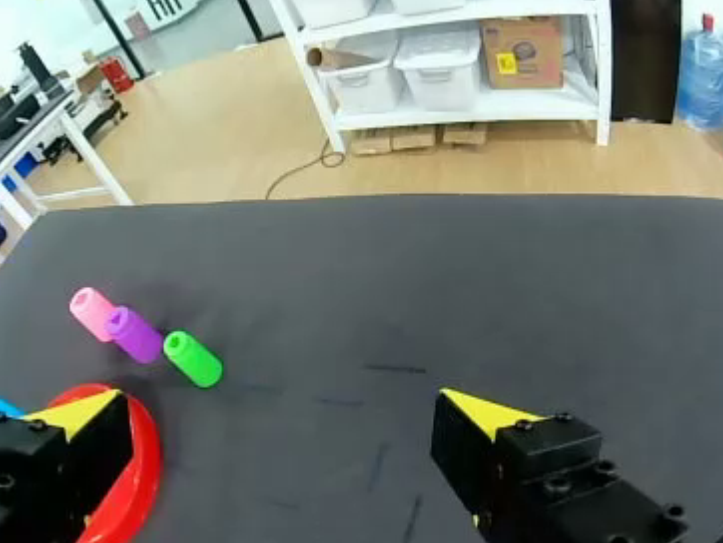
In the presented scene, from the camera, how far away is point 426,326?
0.323 m

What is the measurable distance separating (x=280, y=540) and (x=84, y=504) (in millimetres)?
218

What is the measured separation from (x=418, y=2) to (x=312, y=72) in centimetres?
50.4

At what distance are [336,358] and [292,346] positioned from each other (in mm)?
41

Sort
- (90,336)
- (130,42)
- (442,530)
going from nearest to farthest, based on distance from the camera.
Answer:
(442,530) < (90,336) < (130,42)

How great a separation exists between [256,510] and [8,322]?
520mm

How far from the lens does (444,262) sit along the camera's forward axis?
356 millimetres

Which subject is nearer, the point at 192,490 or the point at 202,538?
the point at 202,538

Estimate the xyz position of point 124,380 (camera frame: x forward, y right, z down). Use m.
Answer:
(0.360, -0.229, 0.112)

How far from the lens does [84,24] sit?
2.974m

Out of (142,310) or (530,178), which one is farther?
(530,178)

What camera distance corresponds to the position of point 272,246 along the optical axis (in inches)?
16.71

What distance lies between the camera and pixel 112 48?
10.598 ft

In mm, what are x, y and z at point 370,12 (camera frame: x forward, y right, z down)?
(1236, 59, -866)

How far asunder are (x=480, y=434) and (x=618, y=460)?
212 millimetres

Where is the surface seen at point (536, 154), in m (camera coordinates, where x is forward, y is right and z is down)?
(1.402, 0.645, -0.409)

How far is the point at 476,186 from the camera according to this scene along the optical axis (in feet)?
4.583

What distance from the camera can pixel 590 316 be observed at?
28.7 centimetres

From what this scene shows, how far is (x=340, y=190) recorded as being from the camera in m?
1.591

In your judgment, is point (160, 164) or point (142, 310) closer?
point (142, 310)

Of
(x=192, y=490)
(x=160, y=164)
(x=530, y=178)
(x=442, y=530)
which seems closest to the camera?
(x=442, y=530)

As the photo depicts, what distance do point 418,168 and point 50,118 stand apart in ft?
4.996

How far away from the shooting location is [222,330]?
1.218ft
